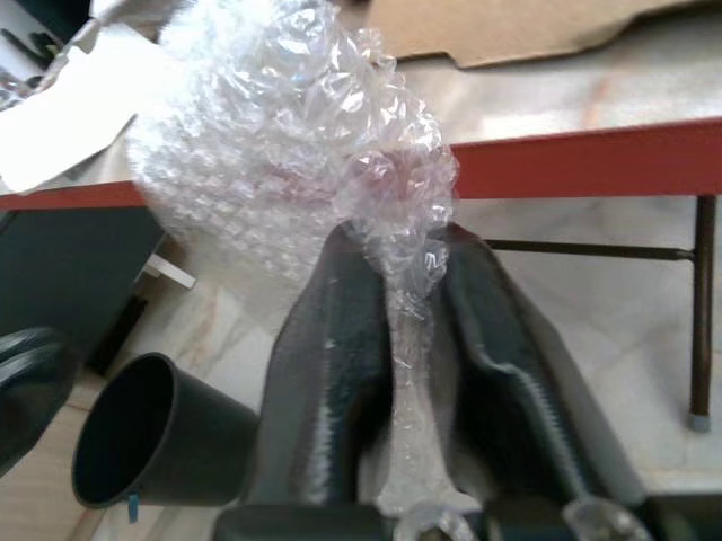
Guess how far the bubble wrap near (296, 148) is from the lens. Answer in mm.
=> Approximately 100 millimeters
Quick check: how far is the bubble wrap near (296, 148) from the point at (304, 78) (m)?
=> Approximately 0.015 meters
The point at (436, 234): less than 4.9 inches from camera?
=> Yes
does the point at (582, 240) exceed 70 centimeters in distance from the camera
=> Yes
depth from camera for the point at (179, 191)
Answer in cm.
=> Approximately 12.5 centimeters
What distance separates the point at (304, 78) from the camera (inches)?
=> Approximately 3.8 inches
